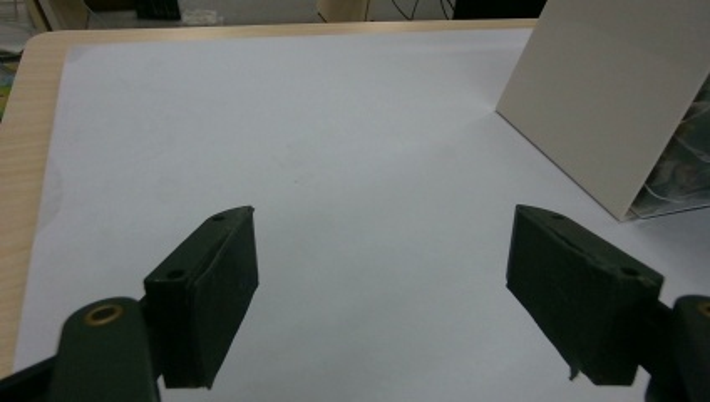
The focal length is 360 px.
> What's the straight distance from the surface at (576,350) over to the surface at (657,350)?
roughly 1.4 cm
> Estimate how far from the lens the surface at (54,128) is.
roughly 21.4 cm
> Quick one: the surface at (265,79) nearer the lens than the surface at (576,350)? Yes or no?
no
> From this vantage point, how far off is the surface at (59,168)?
roughly 19.3 cm
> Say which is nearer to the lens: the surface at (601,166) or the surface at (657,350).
the surface at (657,350)
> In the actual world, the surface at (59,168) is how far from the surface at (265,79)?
roughly 14.8 cm
